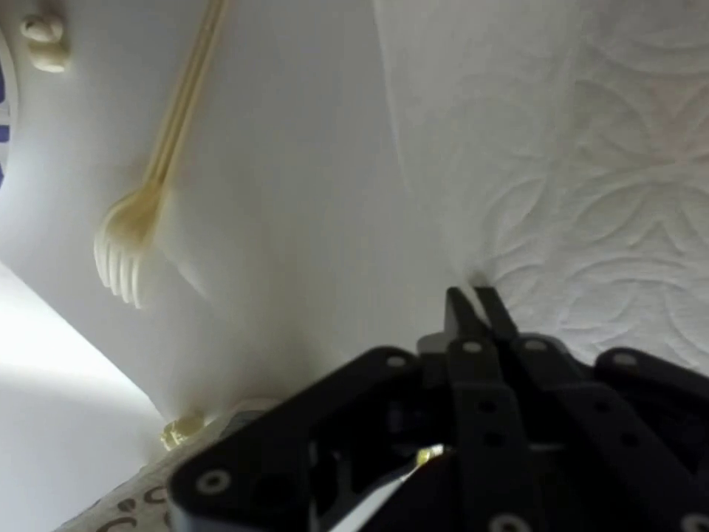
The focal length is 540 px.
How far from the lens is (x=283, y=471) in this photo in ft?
0.291

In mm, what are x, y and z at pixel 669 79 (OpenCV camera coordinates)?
(91, -54, 154)

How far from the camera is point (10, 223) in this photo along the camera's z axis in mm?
272

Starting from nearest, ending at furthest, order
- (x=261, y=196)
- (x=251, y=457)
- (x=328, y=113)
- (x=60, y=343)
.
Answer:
(x=251, y=457)
(x=328, y=113)
(x=261, y=196)
(x=60, y=343)

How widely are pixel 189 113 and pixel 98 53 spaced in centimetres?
4.8

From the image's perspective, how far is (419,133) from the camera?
18.5cm

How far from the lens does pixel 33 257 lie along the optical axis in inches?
10.71

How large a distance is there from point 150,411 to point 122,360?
30mm

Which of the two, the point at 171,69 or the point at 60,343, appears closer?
the point at 171,69

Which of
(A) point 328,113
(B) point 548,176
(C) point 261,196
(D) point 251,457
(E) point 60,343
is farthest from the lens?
(E) point 60,343

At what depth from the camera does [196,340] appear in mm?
250

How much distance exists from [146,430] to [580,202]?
0.233 metres

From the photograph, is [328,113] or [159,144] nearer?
[328,113]

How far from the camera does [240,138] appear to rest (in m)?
0.213

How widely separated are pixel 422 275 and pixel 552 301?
1.84 inches

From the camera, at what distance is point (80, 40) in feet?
0.745

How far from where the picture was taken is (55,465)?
314 millimetres

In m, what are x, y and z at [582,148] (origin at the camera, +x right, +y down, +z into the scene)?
(0.071, -0.036, 0.167)

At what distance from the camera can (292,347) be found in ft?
0.759

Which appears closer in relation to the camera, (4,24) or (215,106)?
(215,106)

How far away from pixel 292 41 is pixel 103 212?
0.392 feet

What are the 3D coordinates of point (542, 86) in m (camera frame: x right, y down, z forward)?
(0.058, -0.056, 0.166)

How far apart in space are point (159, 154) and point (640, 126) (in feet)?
0.591
